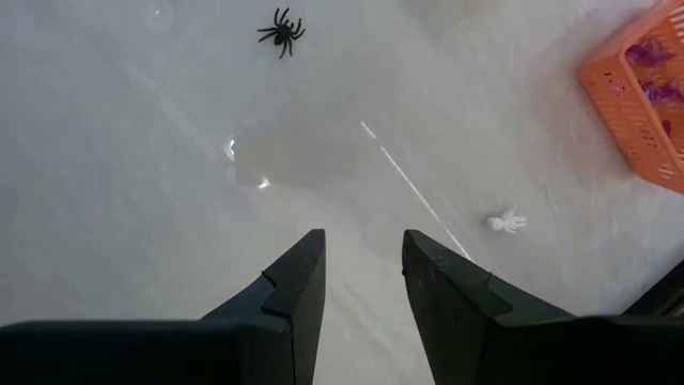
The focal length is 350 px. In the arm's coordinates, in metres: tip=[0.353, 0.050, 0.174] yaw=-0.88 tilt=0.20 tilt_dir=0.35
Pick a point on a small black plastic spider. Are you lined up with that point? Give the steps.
Small black plastic spider: at (285, 35)
Where the gripper would land: (339, 178)
Offset right in the picture: about -0.040 m
Offset up in the picture: about 0.108 m
Picture right, in the arm's axes = (cos(yaw), sin(yaw)) = (cos(-0.88), sin(-0.88)) = (0.637, -0.771)
Picture up, in the arm's axes = (-sin(yaw), cos(yaw)) = (0.771, 0.637)
Move = offset right * picture right + offset up * picture up = -0.040 * (0.637, -0.771) + 0.108 * (0.771, 0.637) = (0.058, 0.100) m
Goal = tip + move = (0.353, 0.050) + (0.058, 0.100) = (0.411, 0.150) m
Distance to move = sqrt(0.058^2 + 0.100^2) = 0.116 m
Lined up (within 0.02 m)? 0.116 >= 0.02, so no
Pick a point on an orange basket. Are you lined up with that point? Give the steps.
Orange basket: at (652, 149)
Where the gripper would land: (339, 178)
Offset right in the picture: about 0.256 m
Offset up in the picture: about 0.024 m
Picture right, in the arm's axes = (cos(yaw), sin(yaw)) = (cos(-0.88), sin(-0.88)) = (0.637, -0.771)
Picture up, in the arm's axes = (-sin(yaw), cos(yaw)) = (0.771, 0.637)
Move = offset right * picture right + offset up * picture up = 0.256 * (0.637, -0.771) + 0.024 * (0.771, 0.637) = (0.182, -0.182) m
Goal = tip + move = (0.353, 0.050) + (0.182, -0.182) = (0.535, -0.132) m
Distance to move = sqrt(0.182^2 + (-0.182)^2) = 0.257 m
Lined up (within 0.02 m)? 0.257 >= 0.02, so no
